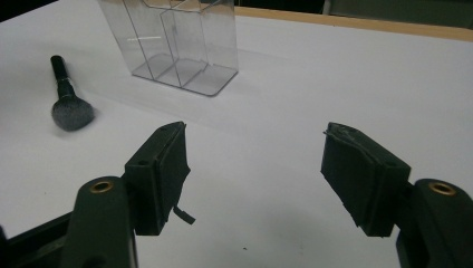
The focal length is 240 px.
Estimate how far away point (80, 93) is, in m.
0.281
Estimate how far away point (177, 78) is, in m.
0.259
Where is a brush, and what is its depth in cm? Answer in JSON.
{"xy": [67, 103], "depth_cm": 23.1}
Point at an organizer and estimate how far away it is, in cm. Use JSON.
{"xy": [179, 45], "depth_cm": 22.4}
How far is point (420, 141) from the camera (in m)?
0.201
